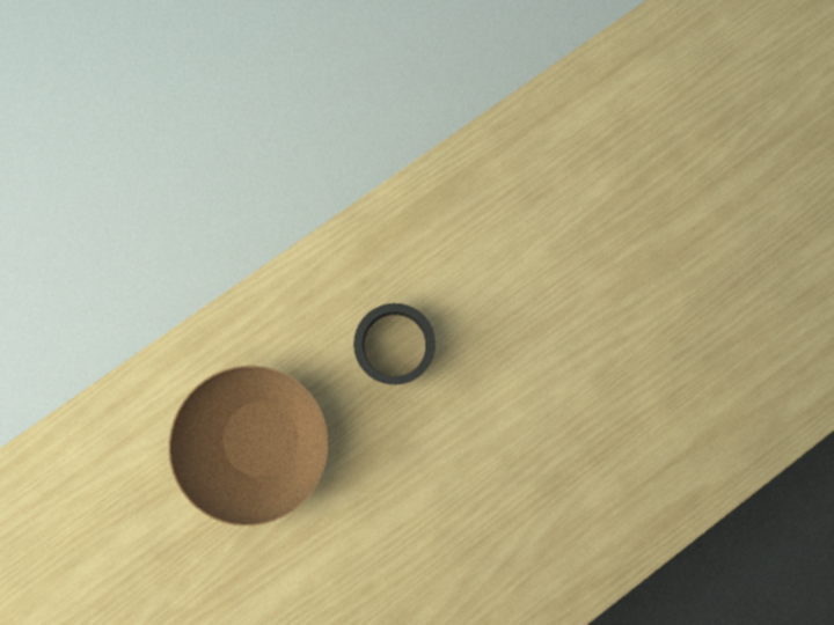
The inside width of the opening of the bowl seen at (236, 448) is 17 centimetres.
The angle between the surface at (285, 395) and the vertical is 43 degrees.
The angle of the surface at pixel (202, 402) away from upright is 31 degrees.
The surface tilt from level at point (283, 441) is 0 degrees.
